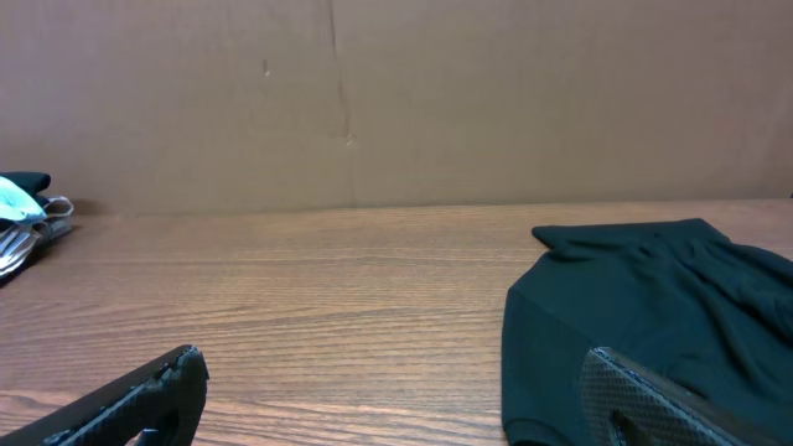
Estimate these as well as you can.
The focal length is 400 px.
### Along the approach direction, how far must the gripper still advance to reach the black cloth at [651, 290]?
roughly 0.259 m

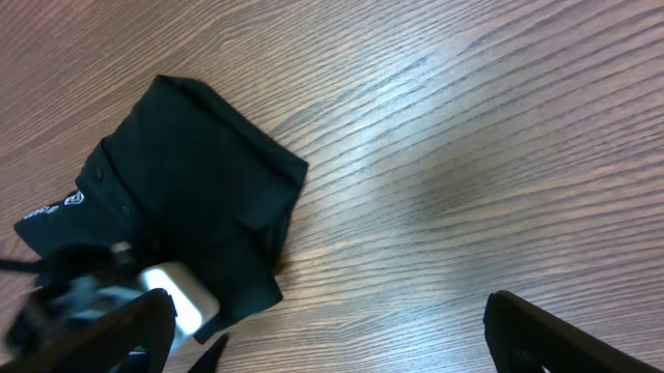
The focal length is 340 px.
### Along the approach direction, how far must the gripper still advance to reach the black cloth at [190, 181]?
roughly 0.212 m

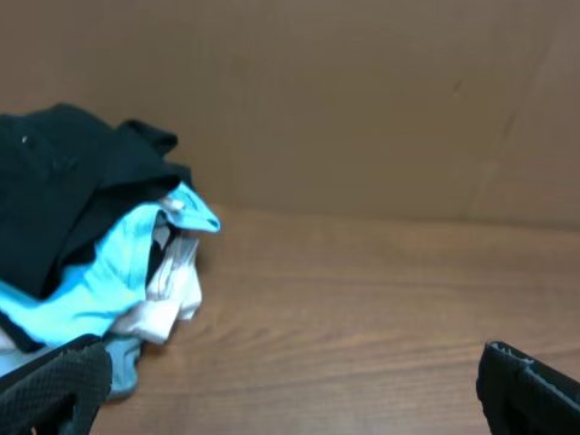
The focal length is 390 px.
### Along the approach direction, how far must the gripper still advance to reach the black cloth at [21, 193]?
roughly 0.226 m

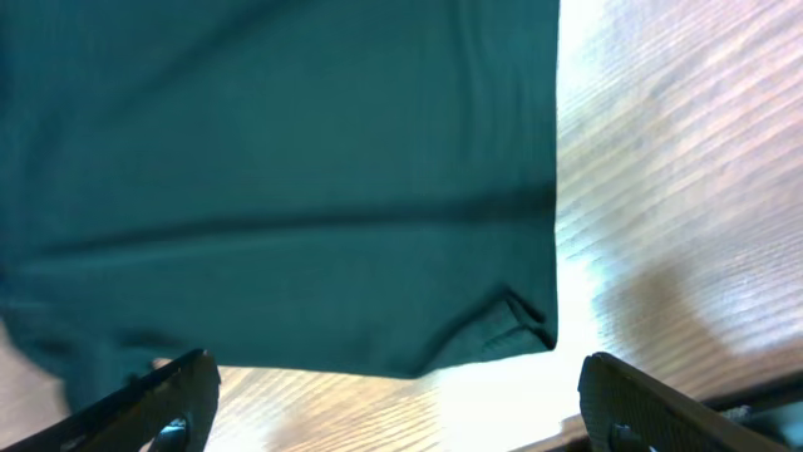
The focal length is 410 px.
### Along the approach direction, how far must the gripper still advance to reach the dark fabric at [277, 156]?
roughly 0.232 m

